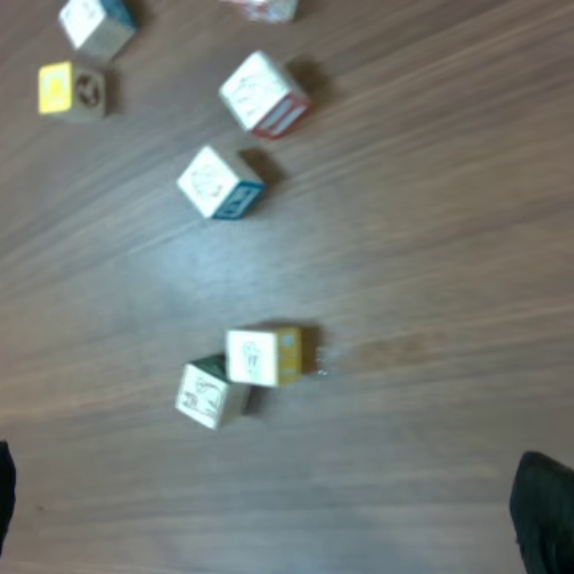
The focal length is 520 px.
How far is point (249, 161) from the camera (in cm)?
30.7
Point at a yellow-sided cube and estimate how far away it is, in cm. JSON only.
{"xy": [70, 85], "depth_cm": 33.1}
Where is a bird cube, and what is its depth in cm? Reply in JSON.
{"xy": [265, 101], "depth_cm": 26.6}
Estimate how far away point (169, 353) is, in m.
0.347
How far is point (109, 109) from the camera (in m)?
0.356
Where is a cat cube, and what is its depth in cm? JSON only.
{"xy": [220, 182], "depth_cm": 28.2}
